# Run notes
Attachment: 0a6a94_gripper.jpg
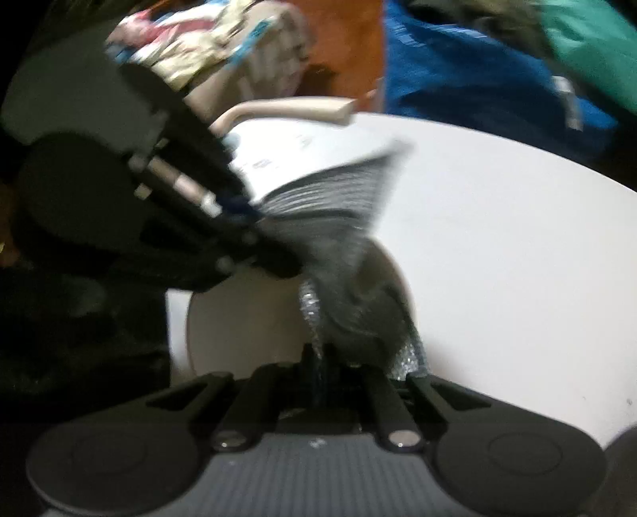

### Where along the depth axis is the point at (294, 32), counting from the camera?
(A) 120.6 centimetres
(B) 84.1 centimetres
(B) 84.1 centimetres

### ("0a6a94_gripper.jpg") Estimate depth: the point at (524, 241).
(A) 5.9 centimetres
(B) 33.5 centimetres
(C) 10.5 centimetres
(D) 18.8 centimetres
(D) 18.8 centimetres

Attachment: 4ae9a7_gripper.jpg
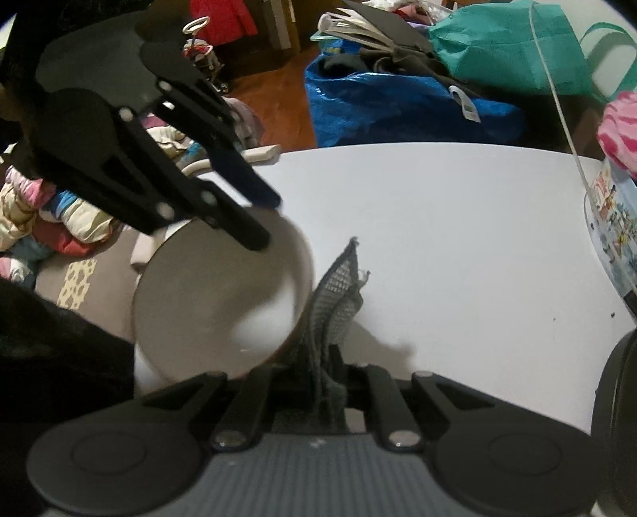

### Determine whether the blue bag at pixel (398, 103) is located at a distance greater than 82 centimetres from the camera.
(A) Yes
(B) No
(B) No

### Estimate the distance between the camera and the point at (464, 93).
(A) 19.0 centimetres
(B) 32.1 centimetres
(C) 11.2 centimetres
(B) 32.1 centimetres

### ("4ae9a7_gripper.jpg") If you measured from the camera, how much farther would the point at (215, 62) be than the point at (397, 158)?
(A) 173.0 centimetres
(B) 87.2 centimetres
(A) 173.0 centimetres

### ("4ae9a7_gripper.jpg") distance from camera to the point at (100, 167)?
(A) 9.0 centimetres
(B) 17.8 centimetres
(A) 9.0 centimetres

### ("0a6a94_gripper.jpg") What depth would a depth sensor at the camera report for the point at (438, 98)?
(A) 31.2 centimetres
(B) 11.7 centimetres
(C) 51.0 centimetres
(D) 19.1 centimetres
(A) 31.2 centimetres

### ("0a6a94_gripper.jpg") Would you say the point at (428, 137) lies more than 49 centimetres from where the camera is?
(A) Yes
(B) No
(B) No

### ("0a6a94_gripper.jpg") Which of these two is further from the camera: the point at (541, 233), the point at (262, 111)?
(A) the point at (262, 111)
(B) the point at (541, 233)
(A) the point at (262, 111)

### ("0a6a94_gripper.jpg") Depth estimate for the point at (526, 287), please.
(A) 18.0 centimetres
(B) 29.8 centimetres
(A) 18.0 centimetres

